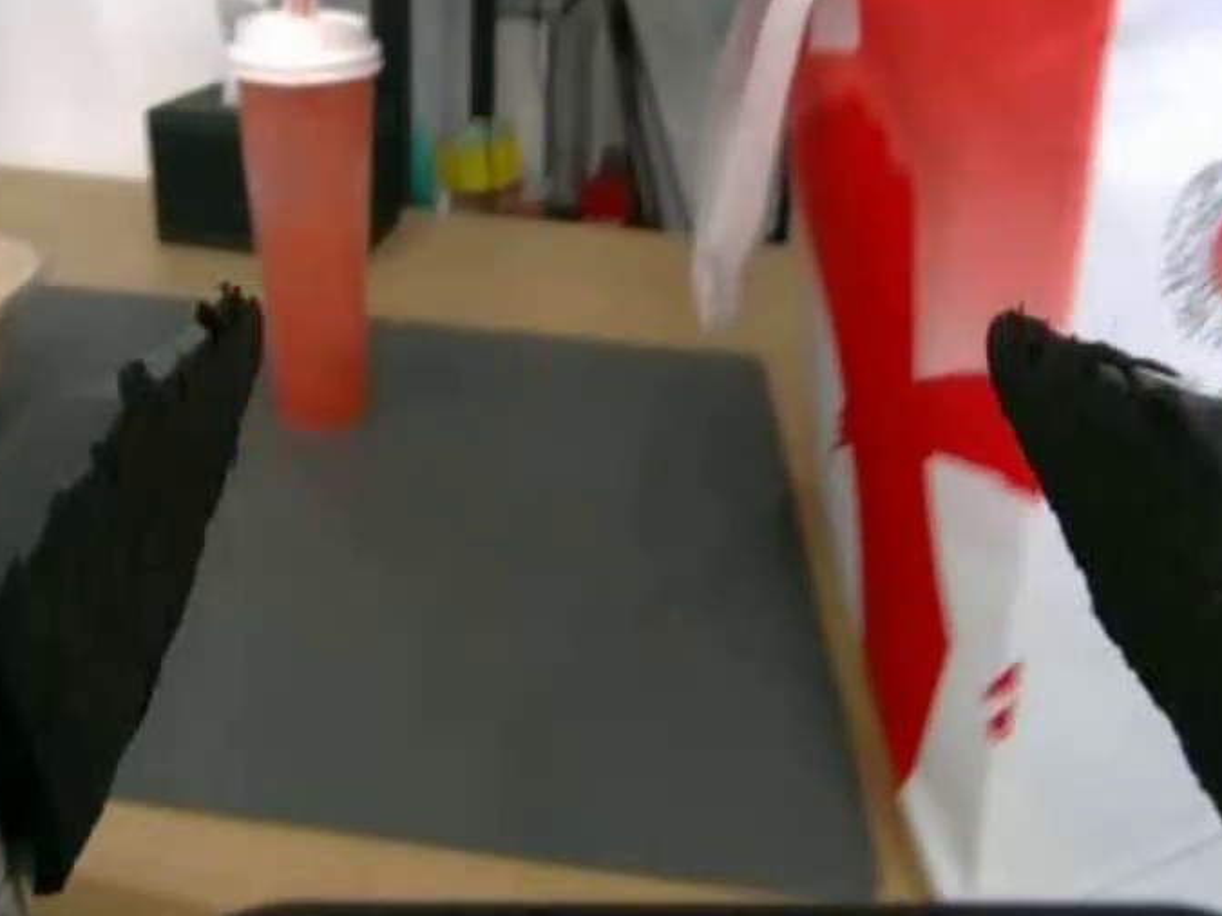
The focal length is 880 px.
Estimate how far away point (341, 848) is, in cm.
33.7
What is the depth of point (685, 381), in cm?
65.0
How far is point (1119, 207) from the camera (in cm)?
25.5
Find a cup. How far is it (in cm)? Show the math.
Location: (308, 60)
Endpoints: (249, 195), (369, 181)
Size in the image = √((369 − 249)² + (195 − 181)²) = 121 px
Actual size ≈ 7.0 cm
Distance = focal length × actual size / size in the image = 880 × 7.0 / 121 = 50.9 cm
